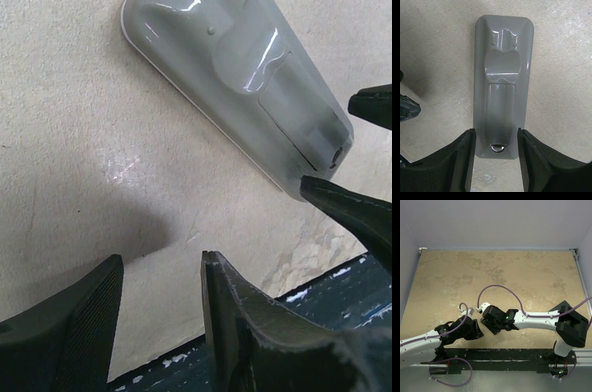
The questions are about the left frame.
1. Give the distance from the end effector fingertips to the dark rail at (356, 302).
about 0.202 m
